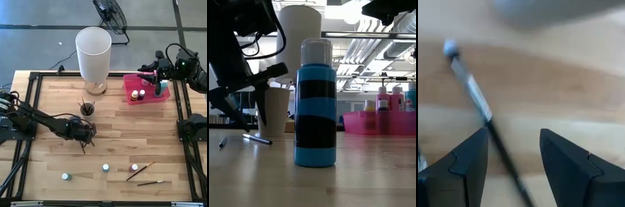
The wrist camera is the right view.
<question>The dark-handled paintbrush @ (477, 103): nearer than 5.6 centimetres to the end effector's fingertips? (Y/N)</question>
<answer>Y</answer>
